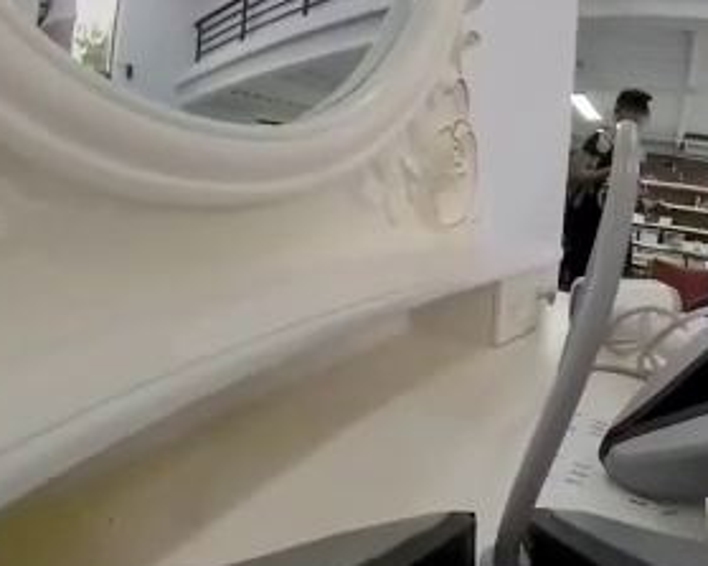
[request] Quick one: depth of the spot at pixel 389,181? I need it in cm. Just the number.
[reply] 37.8
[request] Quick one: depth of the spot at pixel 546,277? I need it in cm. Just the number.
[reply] 40.1
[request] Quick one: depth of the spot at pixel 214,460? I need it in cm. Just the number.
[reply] 22.4
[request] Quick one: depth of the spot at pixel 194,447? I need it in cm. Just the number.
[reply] 23.4
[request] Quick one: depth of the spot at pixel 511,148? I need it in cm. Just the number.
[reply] 59.3
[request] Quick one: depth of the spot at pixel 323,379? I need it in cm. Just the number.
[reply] 31.5
